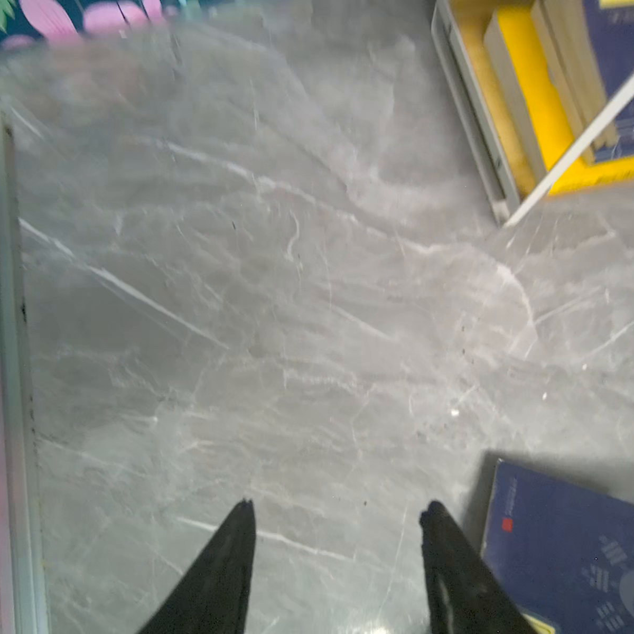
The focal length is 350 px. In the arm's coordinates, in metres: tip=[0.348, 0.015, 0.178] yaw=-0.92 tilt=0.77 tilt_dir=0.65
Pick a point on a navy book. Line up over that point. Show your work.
Navy book: pixel (595, 564)
Going straight down, the gripper lands at: (345, 469)
Gap right in the picture ≈ 0.147 m
Gap up in the picture ≈ -0.046 m
Picture right, in the arm's axes = (cos(yaw), sin(yaw)) = (cos(-0.92), sin(-0.92)) = (0.606, -0.796)
Picture up, in the arm's axes = (-sin(yaw), cos(yaw)) = (0.796, 0.606)
Move = gap right * picture right + gap up * picture up = 0.147 * (0.606, -0.796) + (-0.046) * (0.796, 0.606) = (0.052, -0.145) m
Target = tip + move = (0.348, 0.015) + (0.052, -0.145) = (0.400, -0.130) m
Length of the move = sqrt(0.052^2 + (-0.145)^2) = 0.154 m
Lined up to begin with (within 0.02 m)? 0.154 >= 0.02, so no
